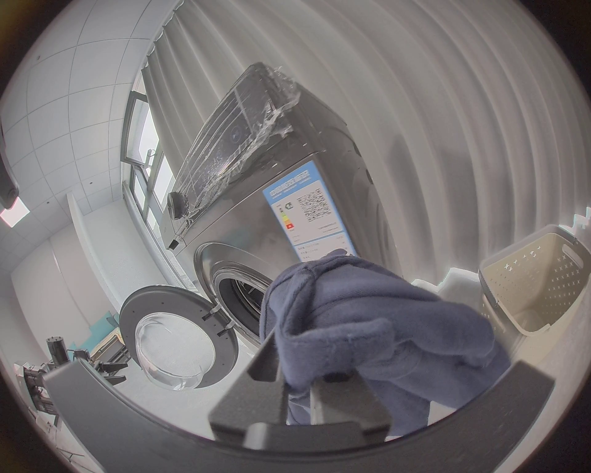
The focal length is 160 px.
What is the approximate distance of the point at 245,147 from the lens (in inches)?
5.63

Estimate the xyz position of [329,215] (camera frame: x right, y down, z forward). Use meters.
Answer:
(0.032, -0.020, 0.151)

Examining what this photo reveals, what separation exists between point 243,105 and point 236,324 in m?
0.588

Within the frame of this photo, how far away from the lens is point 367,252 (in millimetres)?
163

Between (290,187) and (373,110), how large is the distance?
60.3 centimetres

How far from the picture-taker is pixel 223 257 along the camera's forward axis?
0.992 feet

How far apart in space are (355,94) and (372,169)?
31.3 centimetres

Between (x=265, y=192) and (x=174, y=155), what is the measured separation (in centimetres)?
140.0

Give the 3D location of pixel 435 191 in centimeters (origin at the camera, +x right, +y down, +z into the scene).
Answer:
(56.5, -18.2, 50.8)

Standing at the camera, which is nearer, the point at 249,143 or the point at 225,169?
the point at 249,143

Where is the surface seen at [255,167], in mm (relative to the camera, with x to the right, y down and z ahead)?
(-43, -74, 161)

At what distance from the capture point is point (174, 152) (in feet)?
3.273

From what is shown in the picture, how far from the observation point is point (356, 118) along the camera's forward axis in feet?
1.748

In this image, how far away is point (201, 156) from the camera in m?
0.191

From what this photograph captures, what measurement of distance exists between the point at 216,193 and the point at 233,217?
4.1 cm

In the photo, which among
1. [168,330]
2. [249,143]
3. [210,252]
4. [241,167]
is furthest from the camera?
[168,330]

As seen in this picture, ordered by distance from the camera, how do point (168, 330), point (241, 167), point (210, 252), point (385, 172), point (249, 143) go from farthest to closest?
point (385, 172), point (168, 330), point (210, 252), point (241, 167), point (249, 143)

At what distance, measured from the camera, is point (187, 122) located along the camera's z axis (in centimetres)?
81.1

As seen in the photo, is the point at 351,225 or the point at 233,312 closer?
the point at 351,225

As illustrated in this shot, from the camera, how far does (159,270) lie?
295.4 cm

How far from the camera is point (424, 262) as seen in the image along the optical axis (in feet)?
2.096

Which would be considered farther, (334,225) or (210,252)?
(210,252)

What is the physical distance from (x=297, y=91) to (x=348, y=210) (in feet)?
0.443
